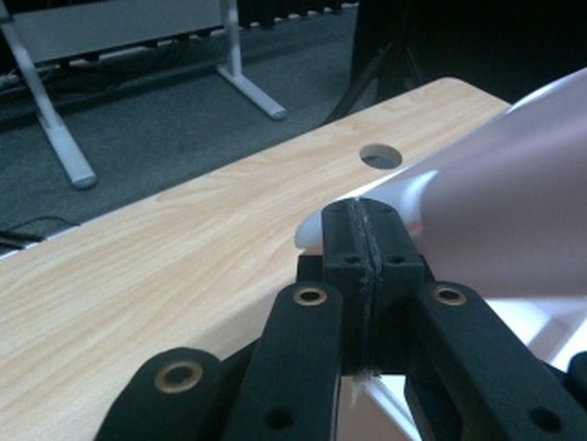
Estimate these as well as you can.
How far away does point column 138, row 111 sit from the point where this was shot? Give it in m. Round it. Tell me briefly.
Point column 138, row 111 appears at a camera distance of 1.64 meters.
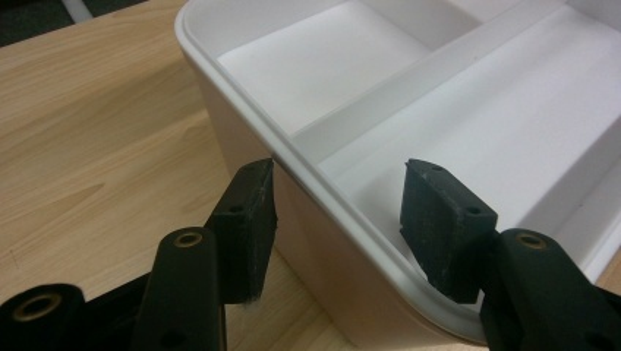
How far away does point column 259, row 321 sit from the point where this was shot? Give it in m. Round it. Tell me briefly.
Point column 259, row 321 appears at a camera distance of 0.18 meters.
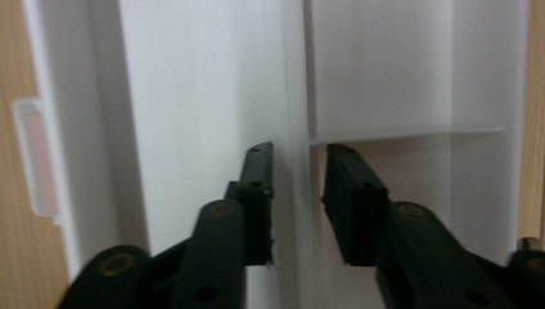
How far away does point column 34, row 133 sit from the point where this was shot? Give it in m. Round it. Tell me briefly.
Point column 34, row 133 appears at a camera distance of 0.20 meters.
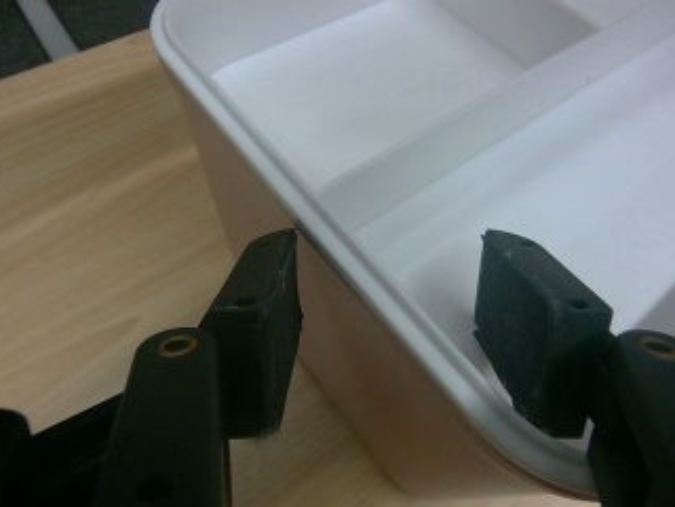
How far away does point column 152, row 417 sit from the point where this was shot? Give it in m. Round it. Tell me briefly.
Point column 152, row 417 appears at a camera distance of 0.06 meters.
